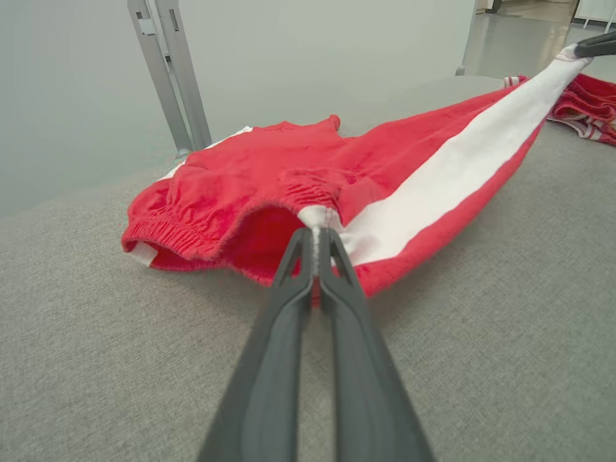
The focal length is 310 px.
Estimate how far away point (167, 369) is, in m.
0.177
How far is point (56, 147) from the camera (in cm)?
55.6
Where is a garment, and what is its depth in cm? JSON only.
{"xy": [418, 193], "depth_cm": 17.9}
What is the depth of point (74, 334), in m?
0.195
